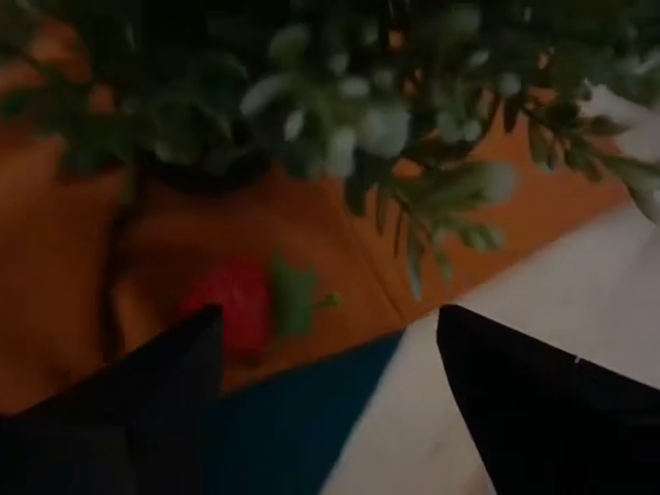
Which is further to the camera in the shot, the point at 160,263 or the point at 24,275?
the point at 160,263

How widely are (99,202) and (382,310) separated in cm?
11.6

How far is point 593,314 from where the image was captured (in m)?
0.245

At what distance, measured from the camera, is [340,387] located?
0.170 meters

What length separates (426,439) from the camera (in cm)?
17.7

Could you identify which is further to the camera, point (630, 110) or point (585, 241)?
point (630, 110)

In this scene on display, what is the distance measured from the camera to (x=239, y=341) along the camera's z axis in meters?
0.141

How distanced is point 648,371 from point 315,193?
0.199 meters

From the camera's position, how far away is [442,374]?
0.630 feet

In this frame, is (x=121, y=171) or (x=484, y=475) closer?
(x=121, y=171)

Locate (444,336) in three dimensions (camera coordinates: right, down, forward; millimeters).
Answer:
(26, 21, 106)

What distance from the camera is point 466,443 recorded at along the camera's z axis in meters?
0.183

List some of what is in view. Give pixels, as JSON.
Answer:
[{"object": "red strawberry", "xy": [231, 305]}]

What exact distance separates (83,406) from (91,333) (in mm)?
86

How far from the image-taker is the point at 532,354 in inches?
3.13

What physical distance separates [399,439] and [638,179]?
0.122m

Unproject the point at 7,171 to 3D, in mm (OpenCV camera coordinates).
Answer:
(-105, -25, 136)

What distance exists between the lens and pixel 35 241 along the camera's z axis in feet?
0.413
